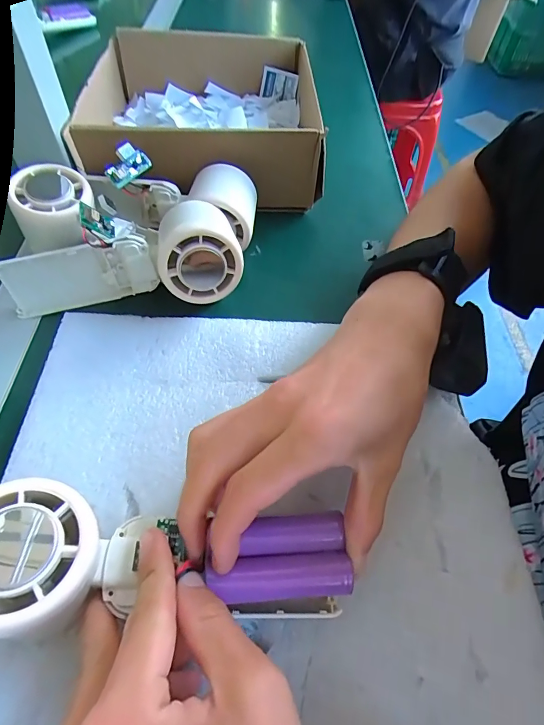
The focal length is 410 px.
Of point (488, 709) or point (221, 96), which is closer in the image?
point (488, 709)

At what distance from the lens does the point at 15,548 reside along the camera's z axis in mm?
157

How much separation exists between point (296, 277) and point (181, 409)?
0.160 metres

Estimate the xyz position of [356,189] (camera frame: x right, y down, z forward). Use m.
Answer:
(0.087, -0.179, 0.423)

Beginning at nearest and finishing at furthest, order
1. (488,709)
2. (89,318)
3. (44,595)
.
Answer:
1. (44,595)
2. (488,709)
3. (89,318)

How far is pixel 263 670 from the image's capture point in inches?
5.33

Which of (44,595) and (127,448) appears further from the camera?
(127,448)

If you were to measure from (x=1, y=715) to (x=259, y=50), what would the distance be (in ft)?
1.845

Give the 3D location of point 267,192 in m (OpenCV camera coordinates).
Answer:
(-0.004, -0.152, 0.365)

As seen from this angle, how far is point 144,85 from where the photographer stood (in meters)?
0.459

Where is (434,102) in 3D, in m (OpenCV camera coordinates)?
(0.481, -0.768, 1.210)

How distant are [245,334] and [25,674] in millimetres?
209

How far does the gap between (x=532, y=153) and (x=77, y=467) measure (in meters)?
0.328

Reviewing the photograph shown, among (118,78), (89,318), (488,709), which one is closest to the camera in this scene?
(488,709)

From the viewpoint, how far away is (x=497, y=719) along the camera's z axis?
0.582 ft

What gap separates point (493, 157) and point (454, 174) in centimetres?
2.7

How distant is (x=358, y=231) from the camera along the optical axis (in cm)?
38.2

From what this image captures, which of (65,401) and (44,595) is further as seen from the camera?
(65,401)

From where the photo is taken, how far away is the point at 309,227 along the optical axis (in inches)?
14.88

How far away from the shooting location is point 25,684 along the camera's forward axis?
0.578ft

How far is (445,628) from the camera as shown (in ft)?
0.647

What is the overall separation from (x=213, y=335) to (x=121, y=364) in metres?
0.064

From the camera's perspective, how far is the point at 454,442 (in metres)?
0.251
